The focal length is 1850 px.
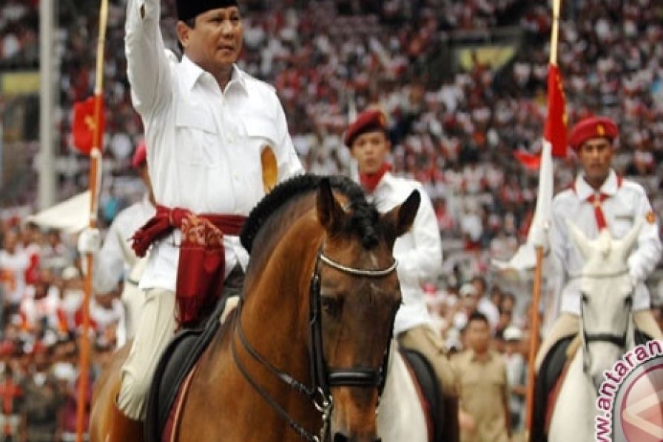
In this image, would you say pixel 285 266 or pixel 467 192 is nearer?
pixel 285 266

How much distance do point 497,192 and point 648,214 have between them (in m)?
16.6

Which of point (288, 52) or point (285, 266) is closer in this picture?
point (285, 266)

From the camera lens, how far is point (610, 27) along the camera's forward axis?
3536 centimetres

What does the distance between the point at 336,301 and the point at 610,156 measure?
6.85 metres

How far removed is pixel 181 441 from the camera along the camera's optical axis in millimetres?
7122

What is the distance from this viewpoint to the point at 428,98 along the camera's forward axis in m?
34.7

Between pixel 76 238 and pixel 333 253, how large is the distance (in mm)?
18757

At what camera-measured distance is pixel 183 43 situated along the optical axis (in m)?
7.89

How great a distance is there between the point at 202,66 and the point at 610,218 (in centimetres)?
556

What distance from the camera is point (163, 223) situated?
25.0ft

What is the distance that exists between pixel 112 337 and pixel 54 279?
128 inches

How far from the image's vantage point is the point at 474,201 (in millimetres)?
28707

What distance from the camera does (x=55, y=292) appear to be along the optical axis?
72.3 ft

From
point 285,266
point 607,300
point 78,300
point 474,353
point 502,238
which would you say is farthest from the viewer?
point 502,238

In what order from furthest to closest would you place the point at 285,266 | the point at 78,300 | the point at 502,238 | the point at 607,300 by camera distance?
the point at 502,238, the point at 78,300, the point at 607,300, the point at 285,266

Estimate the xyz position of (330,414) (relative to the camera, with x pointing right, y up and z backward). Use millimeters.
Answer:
(-4, -653, -6250)

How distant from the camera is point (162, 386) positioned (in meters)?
7.41

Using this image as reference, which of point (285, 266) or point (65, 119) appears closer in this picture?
point (285, 266)

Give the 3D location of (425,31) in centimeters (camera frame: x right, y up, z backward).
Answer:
(192, 389, -3792)

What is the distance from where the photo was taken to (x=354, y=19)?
129 ft

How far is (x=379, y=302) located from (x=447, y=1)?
33.4 meters

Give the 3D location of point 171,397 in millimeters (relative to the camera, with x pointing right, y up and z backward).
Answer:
(-640, -706, -7370)
